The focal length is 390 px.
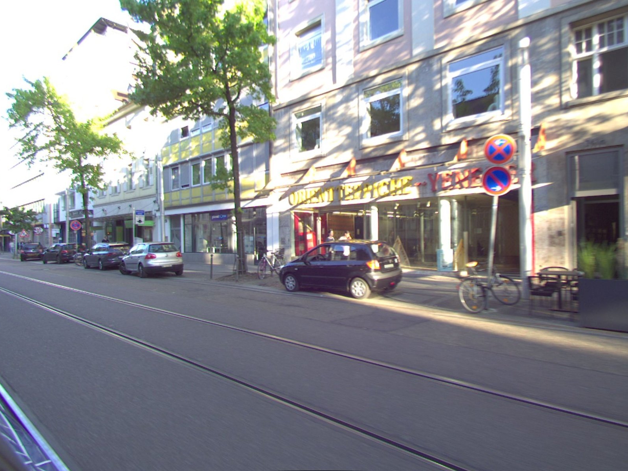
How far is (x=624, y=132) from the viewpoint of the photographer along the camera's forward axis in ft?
33.0

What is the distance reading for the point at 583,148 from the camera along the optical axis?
10717 millimetres

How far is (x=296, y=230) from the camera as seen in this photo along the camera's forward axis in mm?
19178

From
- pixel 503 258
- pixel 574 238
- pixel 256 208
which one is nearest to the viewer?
pixel 574 238

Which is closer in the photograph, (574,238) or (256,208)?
(574,238)

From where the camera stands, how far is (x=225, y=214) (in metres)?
22.6

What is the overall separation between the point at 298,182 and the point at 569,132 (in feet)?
35.7

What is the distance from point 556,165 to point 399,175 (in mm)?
5150

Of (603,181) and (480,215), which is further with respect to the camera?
(480,215)

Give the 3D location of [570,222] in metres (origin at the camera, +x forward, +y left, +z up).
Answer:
(10.99, -7.30, 0.35)

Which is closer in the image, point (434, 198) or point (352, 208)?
point (434, 198)

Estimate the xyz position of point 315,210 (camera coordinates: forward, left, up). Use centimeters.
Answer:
(1920, -10, 119)

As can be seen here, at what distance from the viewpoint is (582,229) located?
38.3 feet

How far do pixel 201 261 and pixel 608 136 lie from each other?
20681 millimetres

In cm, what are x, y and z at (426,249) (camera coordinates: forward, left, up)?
(1989, -573, -68)

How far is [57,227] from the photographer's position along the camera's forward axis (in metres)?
47.5

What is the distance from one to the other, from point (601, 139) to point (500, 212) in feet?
24.5

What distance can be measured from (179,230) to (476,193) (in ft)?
69.3

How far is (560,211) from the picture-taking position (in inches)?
436

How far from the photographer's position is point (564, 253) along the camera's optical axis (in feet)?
36.1

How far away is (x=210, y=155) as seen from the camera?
23.2 metres

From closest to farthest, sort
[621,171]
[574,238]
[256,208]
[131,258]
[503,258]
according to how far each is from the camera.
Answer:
[621,171], [574,238], [503,258], [131,258], [256,208]

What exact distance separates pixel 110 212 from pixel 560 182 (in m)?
33.3
